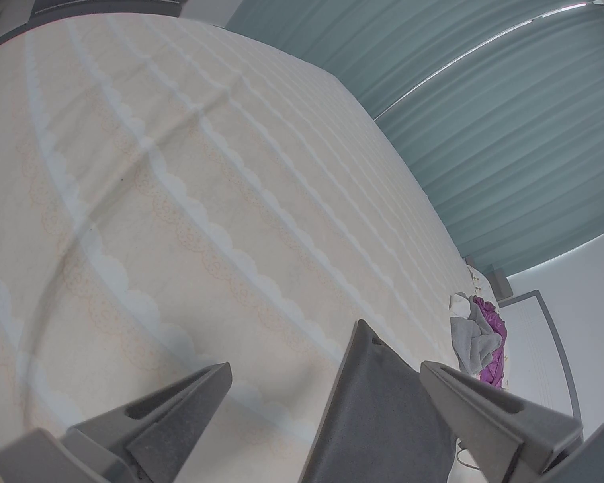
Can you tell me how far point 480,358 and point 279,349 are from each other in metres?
0.571

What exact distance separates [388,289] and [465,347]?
13.14 inches

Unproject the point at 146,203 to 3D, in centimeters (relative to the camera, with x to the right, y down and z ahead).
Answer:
(-11.6, -3.1, 13.6)

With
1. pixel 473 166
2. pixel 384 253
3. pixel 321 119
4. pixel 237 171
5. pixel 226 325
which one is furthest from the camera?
pixel 473 166

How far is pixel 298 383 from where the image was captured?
5.50 inches

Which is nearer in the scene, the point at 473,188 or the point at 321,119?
the point at 321,119

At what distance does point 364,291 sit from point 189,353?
0.207 metres

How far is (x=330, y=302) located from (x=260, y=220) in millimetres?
107

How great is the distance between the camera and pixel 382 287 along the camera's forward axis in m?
0.283

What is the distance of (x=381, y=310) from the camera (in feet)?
0.834

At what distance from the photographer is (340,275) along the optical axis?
0.769ft

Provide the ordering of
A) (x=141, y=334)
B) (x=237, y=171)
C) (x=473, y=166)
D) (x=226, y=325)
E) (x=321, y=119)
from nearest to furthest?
(x=141, y=334) < (x=226, y=325) < (x=237, y=171) < (x=321, y=119) < (x=473, y=166)

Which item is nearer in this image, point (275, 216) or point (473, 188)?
point (275, 216)

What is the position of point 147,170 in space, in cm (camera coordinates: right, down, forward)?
(-12.6, -6.0, 14.6)

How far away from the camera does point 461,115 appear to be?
100.7cm

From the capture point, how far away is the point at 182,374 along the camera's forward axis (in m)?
0.099

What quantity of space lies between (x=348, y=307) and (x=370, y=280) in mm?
69

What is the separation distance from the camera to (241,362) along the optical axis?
0.125m

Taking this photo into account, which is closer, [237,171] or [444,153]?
[237,171]

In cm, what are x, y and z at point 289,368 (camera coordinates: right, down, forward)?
(-1.2, 9.8, 14.3)

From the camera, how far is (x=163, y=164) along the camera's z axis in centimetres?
15.8

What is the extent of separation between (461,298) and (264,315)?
0.600 m

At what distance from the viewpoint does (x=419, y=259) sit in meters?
0.457
